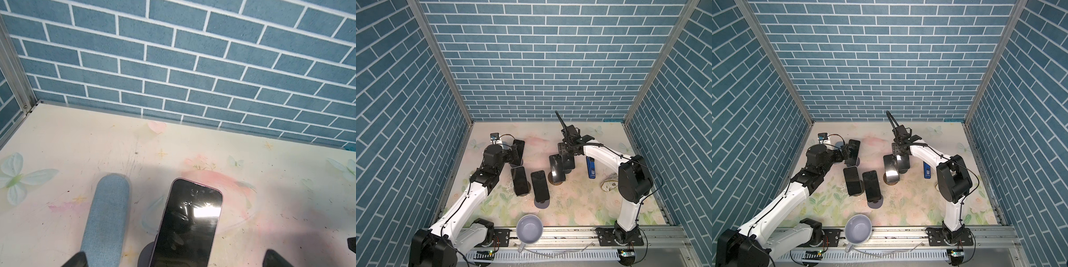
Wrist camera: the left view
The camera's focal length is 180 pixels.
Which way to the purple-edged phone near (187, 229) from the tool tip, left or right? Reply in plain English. Confirmed: right.
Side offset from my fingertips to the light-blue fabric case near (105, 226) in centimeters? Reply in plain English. From here, 10.5 cm to the left.
